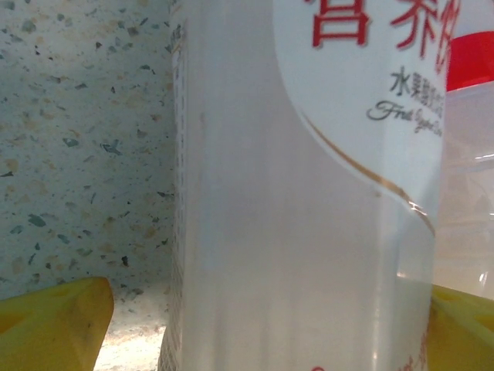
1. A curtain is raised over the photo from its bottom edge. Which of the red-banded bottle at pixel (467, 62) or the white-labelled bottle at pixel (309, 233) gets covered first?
The white-labelled bottle.
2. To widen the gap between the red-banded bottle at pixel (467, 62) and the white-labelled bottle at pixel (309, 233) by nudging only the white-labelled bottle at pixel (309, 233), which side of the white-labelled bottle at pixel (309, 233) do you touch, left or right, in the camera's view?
Right.
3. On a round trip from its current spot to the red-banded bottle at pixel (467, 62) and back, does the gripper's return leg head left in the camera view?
Yes.
